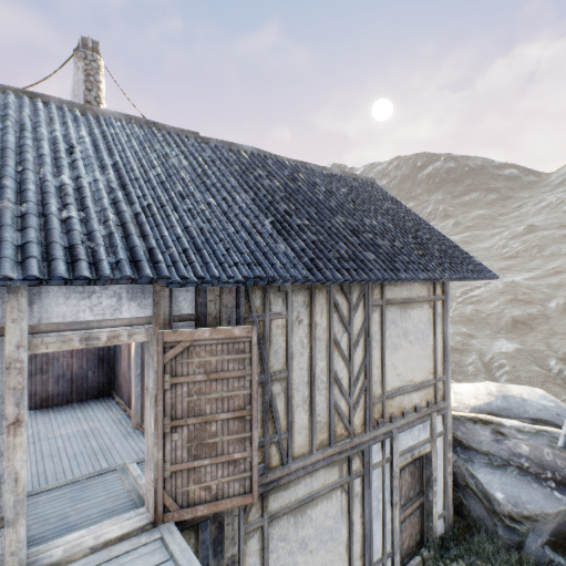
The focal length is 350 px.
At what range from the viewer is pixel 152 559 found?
3624 mm

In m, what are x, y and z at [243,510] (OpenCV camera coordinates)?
(-0.55, 3.06, 4.87)

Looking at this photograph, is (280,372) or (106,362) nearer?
(280,372)

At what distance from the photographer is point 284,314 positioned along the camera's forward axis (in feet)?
17.3

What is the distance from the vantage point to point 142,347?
6.71 m

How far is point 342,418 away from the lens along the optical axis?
6.06 metres

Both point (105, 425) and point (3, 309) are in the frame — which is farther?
point (105, 425)

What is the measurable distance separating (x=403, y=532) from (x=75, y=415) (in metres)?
7.11

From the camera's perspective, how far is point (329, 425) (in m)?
5.91

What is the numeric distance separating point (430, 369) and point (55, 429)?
7661 mm

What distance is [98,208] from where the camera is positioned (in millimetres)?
4034

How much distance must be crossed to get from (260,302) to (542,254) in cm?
6097

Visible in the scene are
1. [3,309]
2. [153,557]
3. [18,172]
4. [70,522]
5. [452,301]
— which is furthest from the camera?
[452,301]

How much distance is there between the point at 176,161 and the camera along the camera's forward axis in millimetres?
6016

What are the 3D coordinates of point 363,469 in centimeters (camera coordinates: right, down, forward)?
(141, 327, 642)

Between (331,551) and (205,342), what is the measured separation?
173 inches

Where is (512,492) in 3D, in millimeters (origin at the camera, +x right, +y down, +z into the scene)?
(4957, 4528, 8025)

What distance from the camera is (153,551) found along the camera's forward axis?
147 inches

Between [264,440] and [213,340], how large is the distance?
5.97ft

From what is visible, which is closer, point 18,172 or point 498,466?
point 18,172

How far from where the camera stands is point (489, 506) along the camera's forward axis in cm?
831

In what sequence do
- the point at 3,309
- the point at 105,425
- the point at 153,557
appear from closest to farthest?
the point at 3,309
the point at 153,557
the point at 105,425

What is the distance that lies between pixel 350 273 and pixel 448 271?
9.35ft
